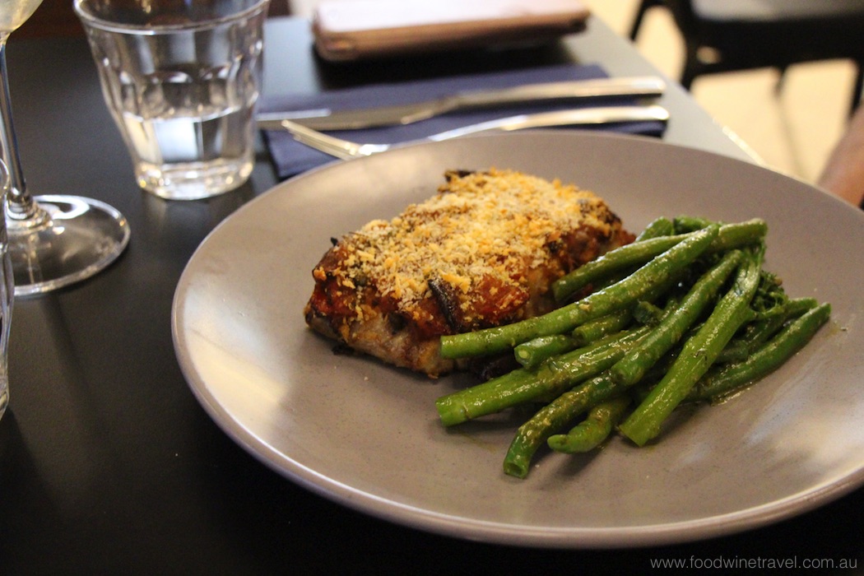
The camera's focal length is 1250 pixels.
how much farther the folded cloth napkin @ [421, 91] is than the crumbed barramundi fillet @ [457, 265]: 0.214 m
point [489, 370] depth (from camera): 0.450 m
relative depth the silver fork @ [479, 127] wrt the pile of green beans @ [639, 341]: 0.177 m
